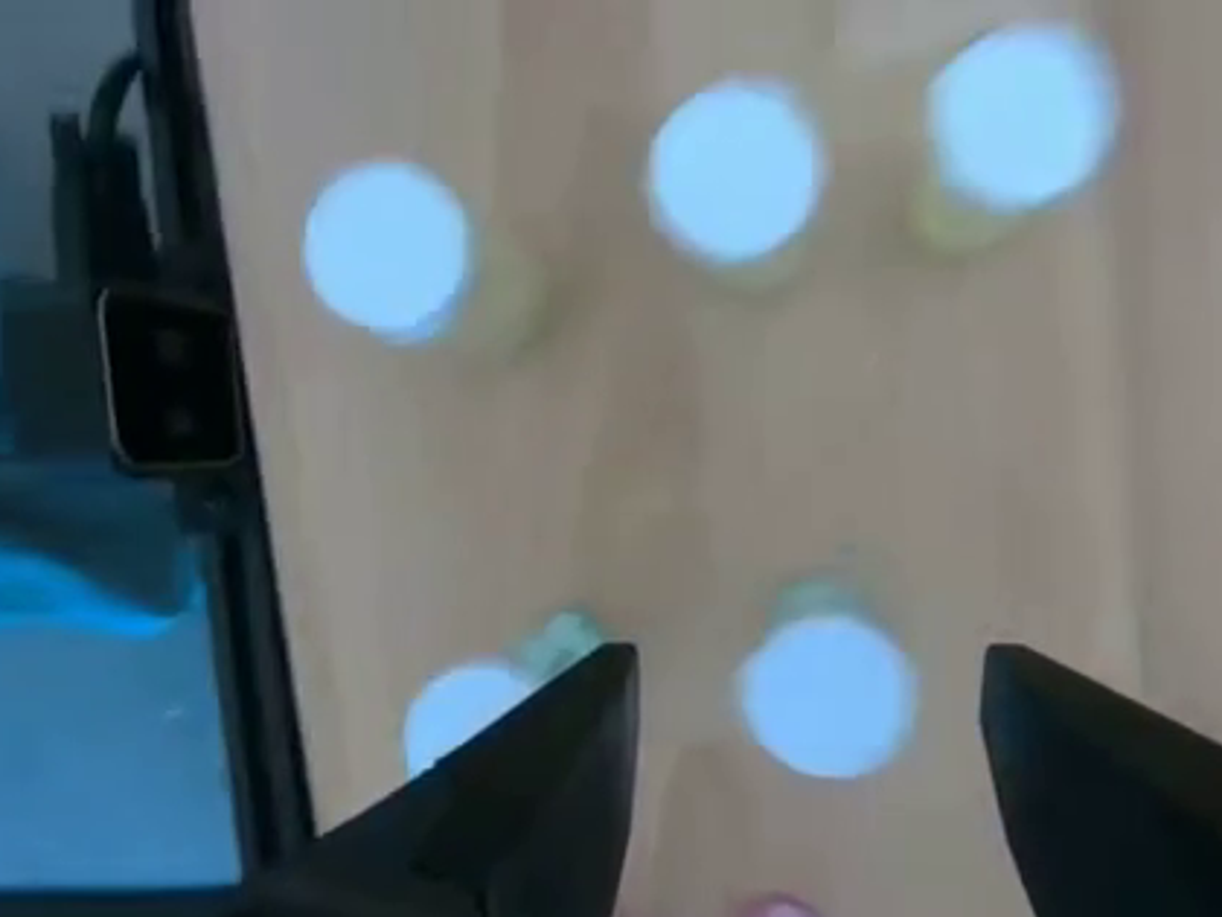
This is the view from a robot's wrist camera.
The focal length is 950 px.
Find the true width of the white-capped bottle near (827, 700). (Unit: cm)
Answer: 2.8
